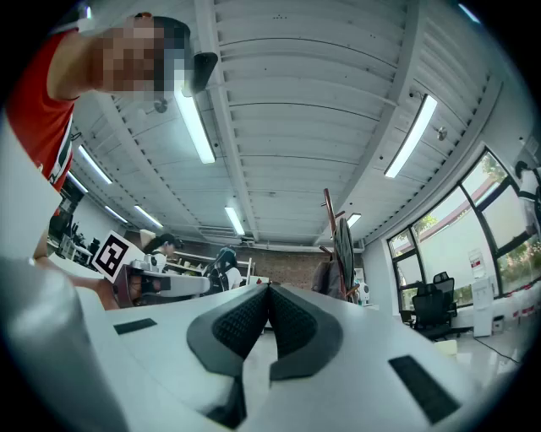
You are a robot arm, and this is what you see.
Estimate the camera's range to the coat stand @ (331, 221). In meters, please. 0.610 meters or so.
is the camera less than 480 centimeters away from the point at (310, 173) yep
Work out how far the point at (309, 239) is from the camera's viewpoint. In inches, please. That's 167.0 inches.
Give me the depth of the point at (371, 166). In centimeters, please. 153.3 centimeters, roughly.
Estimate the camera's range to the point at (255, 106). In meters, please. It's roughly 1.253 meters from the lens.
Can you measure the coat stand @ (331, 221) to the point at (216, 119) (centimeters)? They're about 165.5 centimeters apart.
